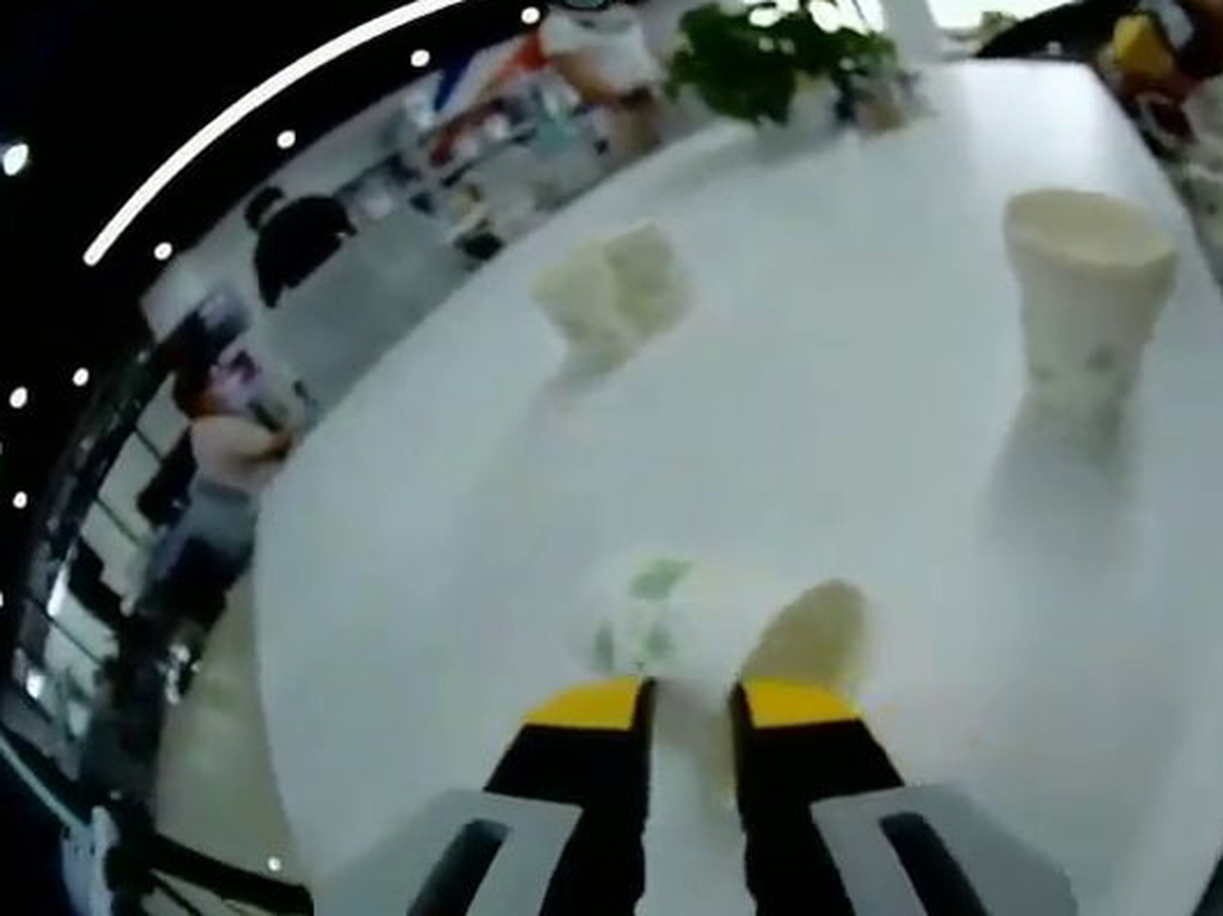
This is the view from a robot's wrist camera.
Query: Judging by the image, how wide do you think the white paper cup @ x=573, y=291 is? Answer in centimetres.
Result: 5.3 cm
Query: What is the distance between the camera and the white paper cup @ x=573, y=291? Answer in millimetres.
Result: 346 mm
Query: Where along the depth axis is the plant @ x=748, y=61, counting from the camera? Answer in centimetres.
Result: 55.0 cm
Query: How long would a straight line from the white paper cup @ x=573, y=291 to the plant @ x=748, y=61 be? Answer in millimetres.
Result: 557 mm
